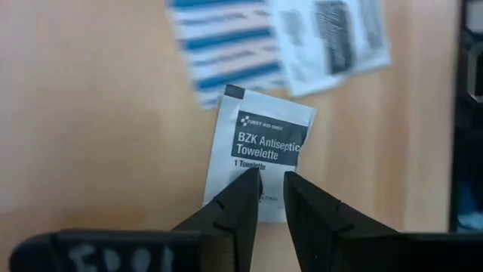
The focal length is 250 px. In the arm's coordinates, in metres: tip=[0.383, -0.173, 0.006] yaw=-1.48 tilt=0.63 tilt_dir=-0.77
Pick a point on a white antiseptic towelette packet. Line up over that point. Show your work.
White antiseptic towelette packet: pixel (264, 140)
Spot straight below the gripper: (266, 180)
Gap right in the picture ≈ -0.005 m
Gap up in the picture ≈ 0.018 m
Picture right, in the arm's axes = (cos(yaw), sin(yaw)) = (cos(-1.48), sin(-1.48)) = (0.091, -0.996)
Picture up, in the arm's axes = (-sin(yaw), cos(yaw)) = (0.996, 0.091)
Move = gap right × picture right + gap up × picture up = -0.005 × (0.091, -0.996) + 0.018 × (0.996, 0.091) = (0.017, 0.007) m
New position = tip + move = (0.383, -0.173) + (0.017, 0.007) = (0.400, -0.166) m
Length of the move = √(0.017² + 0.007²) = 0.018 m
Lined up before the move (within 0.02 m)? 0.018 < 0.02, so yes
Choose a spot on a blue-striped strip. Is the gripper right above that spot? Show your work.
Blue-striped strip: pixel (226, 45)
Spot straight below the gripper: (266, 180)
Gap right in the picture ≈ -0.023 m
Gap up in the picture ≈ 0.053 m
Picture right, in the arm's axes = (cos(yaw), sin(yaw)) = (cos(-1.48), sin(-1.48)) = (0.091, -0.996)
Picture up, in the arm's axes = (-sin(yaw), cos(yaw)) = (0.996, 0.091)
Move = gap right × picture right + gap up × picture up = -0.023 × (0.091, -0.996) + 0.053 × (0.996, 0.091) = (0.051, 0.028) m
New position = tip + move = (0.383, -0.173) + (0.051, 0.028) = (0.434, -0.145) m
Length of the move = √(0.051² + 0.028²) = 0.058 m
Lined up (within 0.02 m)? 0.058 ≥ 0.02, so no
